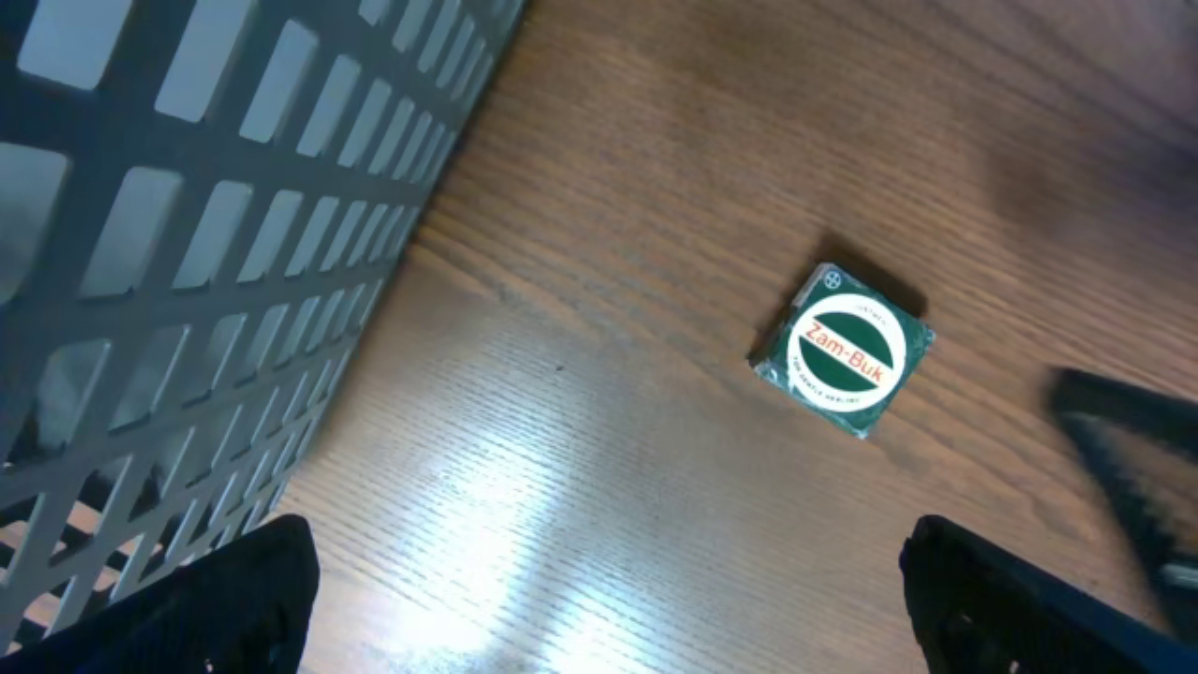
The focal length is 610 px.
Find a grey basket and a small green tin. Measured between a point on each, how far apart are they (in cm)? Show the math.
Grey basket: pixel (231, 130), depth ≈ 12.4 cm
Small green tin: pixel (847, 347), depth ≈ 28.8 cm
Difference in the image plane ≈ 19.8 cm
Depth difference = 28.8 - 12.4 = 16.4 cm
Straight-line distance = √(difference in the image plane² + depth difference²) = √(19.8² + 16.4²) = 25.7 cm
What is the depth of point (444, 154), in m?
0.282
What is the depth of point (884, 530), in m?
0.322
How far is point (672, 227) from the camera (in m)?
0.313
